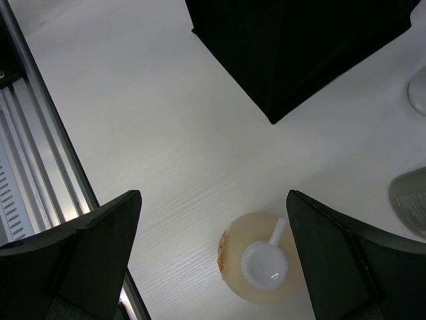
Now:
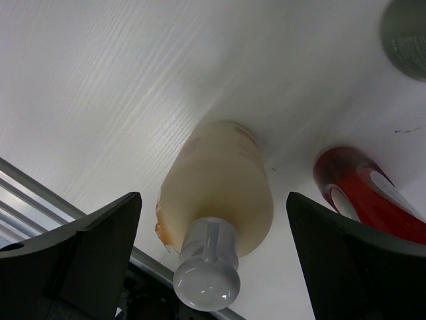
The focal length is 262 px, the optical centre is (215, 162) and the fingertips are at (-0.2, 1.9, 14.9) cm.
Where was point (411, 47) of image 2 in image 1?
[408, 202]
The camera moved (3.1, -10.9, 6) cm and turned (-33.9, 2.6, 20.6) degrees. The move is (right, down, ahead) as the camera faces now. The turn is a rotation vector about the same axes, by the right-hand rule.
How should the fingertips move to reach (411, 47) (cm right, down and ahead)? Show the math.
Same point in image 1: (408, 202)
Lens distortion: small
Without the rotation = (408, 202) rotated by (33.9, -2.6, -20.6) degrees = (394, -41)
Disparity in y = -41 - 47 = -88 px
Pixels from centre = -41 - 162 = -203 px
Depth = (focal length * move down - pixels from centre * move ahead) / disparity = (262 * (-10.9) - (-203) * 6) / (-88) = (-2855.8 - (-1218)) / (-88) = -1637.8 / (-88) = 18.6 cm
Right of the camera ~ 14.1 cm
Down from the camera ~ -8.3 cm
Offset = (right, down, depth) - fingertips = (14.1, -8.3, 18.6) - (-0.2, 1.9, 14.9) = (14.3, -10.2, 3.7) cm
Between the fingers? no
